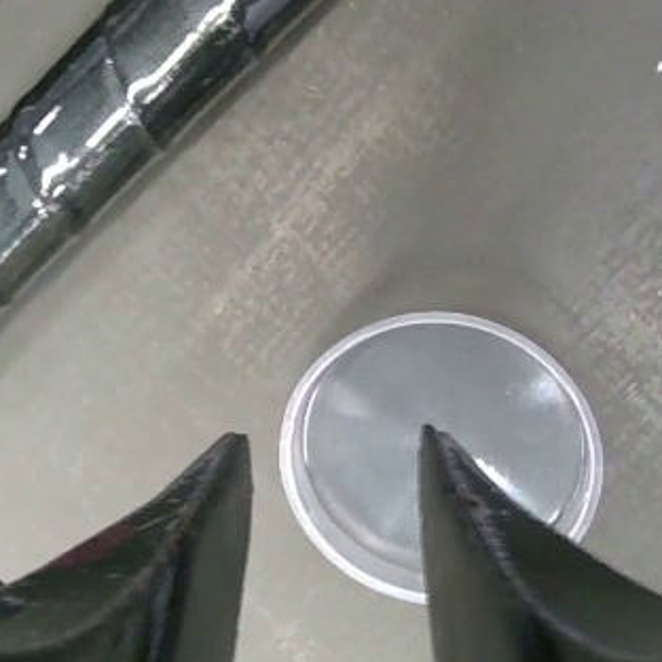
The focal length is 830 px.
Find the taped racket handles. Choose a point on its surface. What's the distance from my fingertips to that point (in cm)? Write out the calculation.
Where the fingertips would meet: pixel (332, 434), depth ≈ 14.9 cm
Taped racket handles: pixel (98, 125), depth ≈ 14.8 cm
Ahead = object depth - fingertip depth = 14.8 - 14.9 = -0.1 cm
Right of the fingertips ≈ -4.2 cm
Down from the fingertips ≈ -5.5 cm
Straight-line distance = √(ahead² + right² + down²) = √((-0.1)² + (-4.2)² + (-5.5)²) = 6.9 cm
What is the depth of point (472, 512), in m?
0.10
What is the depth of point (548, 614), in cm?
6.8
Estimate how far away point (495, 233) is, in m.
0.16
